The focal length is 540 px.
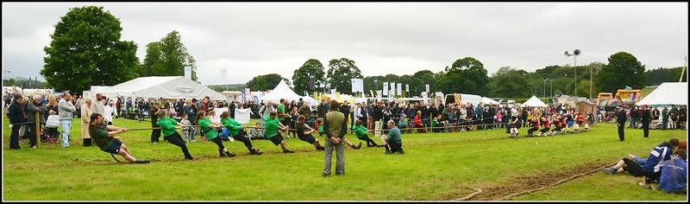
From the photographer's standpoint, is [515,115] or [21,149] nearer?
[21,149]

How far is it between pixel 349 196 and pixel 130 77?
162 ft

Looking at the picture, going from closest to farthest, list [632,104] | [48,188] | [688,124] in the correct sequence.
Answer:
[688,124] → [48,188] → [632,104]

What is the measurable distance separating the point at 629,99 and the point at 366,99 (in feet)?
79.9

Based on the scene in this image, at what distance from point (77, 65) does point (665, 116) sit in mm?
47634

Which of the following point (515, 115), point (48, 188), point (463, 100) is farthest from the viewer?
point (463, 100)

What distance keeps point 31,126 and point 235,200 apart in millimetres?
9663

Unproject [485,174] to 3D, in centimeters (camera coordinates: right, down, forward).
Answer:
(327, 168, 1252)

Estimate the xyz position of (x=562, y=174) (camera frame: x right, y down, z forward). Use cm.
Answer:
(534, 176, 1314)

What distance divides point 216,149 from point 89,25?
132 feet

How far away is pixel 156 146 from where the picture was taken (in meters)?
16.8

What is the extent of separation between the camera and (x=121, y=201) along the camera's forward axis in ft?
27.4

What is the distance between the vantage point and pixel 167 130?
47.3 feet

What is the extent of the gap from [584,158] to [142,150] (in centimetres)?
1320

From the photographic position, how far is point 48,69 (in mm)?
49875

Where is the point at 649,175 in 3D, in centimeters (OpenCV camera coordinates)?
(653, 156, 1149)

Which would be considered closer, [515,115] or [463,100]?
[515,115]

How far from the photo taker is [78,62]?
4975cm

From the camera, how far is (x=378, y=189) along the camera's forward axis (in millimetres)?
10109

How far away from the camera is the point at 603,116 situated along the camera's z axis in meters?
44.5

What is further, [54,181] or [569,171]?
[569,171]

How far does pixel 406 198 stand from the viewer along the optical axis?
939 cm

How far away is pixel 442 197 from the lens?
952cm
